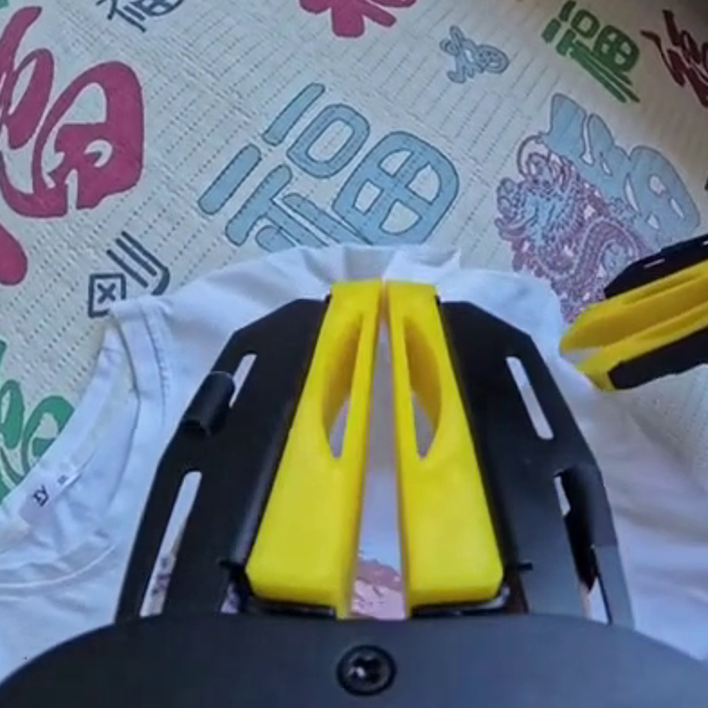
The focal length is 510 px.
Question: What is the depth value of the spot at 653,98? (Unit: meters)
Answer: Depth: 0.395 meters.

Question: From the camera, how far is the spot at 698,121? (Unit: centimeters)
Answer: That's 40.1 centimeters.

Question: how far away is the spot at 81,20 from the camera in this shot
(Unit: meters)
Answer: 0.333 meters, roughly.

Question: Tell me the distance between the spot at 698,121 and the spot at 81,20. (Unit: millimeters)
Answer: Straight line: 593 millimeters.

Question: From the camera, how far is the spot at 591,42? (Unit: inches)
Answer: It's about 15.5 inches away.

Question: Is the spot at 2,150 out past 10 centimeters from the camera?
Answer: Yes.

